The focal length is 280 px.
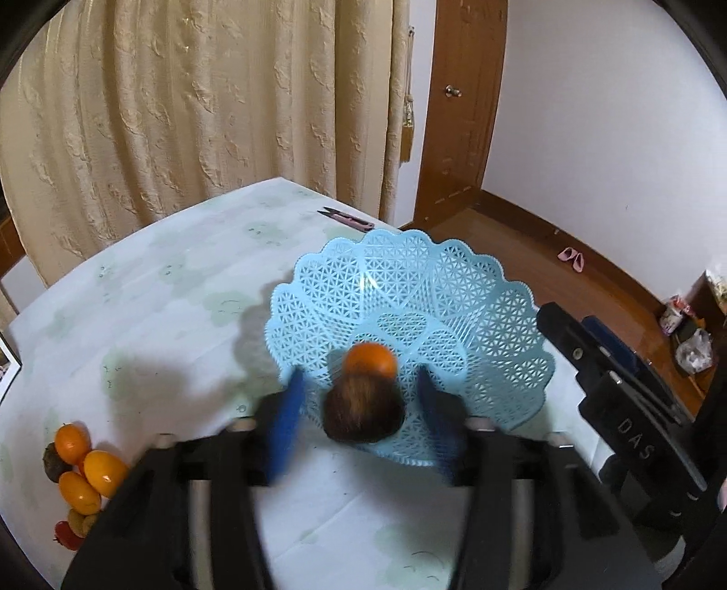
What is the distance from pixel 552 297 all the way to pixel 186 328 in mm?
1892

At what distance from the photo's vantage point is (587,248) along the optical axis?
1719mm

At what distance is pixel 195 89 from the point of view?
38.3cm

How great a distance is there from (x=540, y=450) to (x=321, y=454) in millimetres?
149

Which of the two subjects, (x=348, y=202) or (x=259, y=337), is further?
(x=348, y=202)

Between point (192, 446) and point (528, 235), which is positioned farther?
point (528, 235)

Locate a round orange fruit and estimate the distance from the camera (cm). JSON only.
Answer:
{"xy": [369, 360], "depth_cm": 18.4}

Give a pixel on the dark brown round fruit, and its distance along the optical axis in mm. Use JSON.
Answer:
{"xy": [364, 415], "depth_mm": 144}

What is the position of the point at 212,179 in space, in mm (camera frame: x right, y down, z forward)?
(-349, -283, 549)

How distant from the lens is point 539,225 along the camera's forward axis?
6.465 ft

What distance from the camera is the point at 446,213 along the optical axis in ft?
6.388

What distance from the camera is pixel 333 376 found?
0.672ft

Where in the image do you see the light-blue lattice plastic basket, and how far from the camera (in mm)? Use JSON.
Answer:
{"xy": [455, 291], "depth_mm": 264}

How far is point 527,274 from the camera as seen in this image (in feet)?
5.379

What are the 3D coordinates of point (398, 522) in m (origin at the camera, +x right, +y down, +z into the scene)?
(0.024, 0.143, 0.136)

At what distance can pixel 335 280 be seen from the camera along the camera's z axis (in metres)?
0.254

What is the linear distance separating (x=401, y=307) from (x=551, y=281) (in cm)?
187.2

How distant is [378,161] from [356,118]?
0.184 metres

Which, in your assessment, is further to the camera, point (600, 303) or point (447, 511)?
point (600, 303)

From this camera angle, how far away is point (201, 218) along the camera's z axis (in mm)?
397
